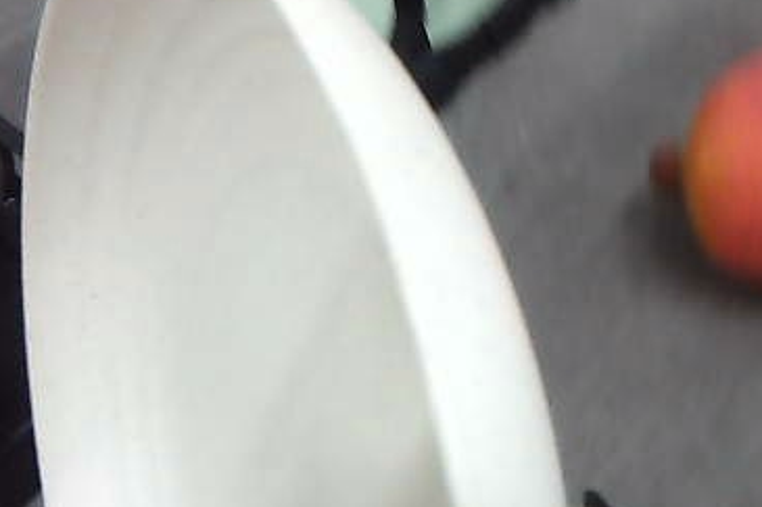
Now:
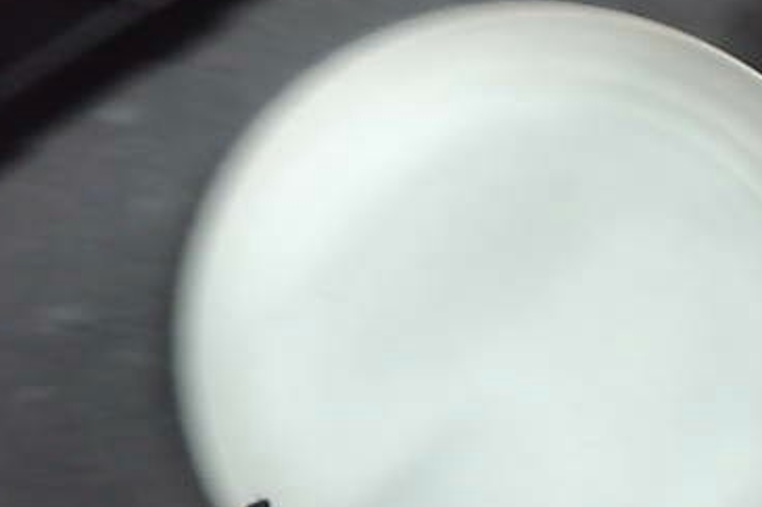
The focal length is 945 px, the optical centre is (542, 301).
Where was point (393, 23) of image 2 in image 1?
hidden
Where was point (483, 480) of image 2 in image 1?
out of view
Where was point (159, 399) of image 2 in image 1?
out of view
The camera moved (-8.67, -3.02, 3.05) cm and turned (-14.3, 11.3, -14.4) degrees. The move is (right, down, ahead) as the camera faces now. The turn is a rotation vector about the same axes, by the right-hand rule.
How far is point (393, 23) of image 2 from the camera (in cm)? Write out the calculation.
In image 1: hidden, so can't triangulate
Estimated depth ≈ 32.2 cm
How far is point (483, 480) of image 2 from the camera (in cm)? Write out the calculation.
In image 1: out of view, so can't triangulate
Estimated depth ≈ 26.7 cm
